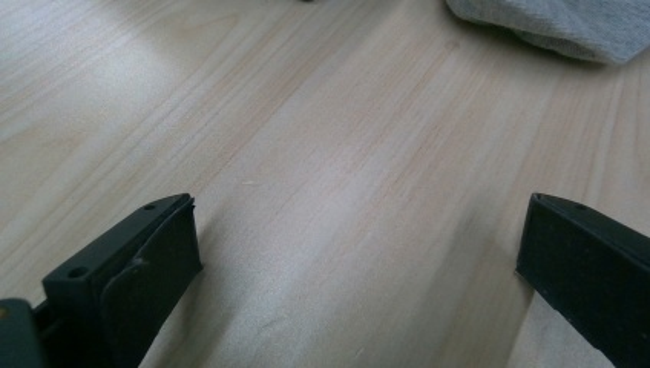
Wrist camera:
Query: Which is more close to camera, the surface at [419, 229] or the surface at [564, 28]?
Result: the surface at [419, 229]
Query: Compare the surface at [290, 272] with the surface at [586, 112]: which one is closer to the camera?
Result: the surface at [290, 272]
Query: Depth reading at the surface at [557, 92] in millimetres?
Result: about 127 mm
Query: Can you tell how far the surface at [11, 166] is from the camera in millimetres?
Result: about 109 mm
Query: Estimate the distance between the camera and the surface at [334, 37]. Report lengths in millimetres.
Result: about 138 mm
